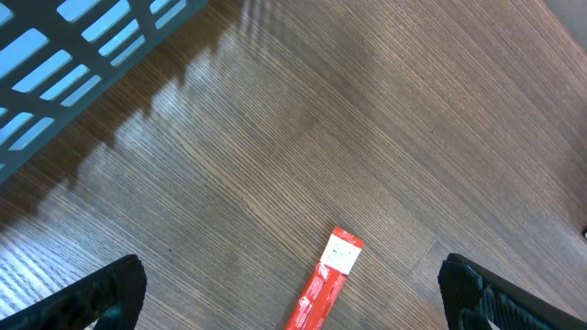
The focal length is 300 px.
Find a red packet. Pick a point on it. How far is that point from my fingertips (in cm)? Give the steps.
Where the fingertips would meet: pixel (291, 271), depth ≈ 9.5 cm
Red packet: pixel (343, 248), depth ≈ 25.5 cm
Forward = object depth − fingertip depth = 25.5 − 9.5 = 16.0 cm
Right of the fingertips ≈ 4.3 cm
Down from the fingertips ≈ 3.7 cm
Straight-line distance = √(forward² + right² + down²) = √(16.0² + 4.3² + 3.7²) = 17.0 cm
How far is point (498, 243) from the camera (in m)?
0.298
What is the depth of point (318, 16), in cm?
26.7
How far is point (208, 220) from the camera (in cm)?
23.9
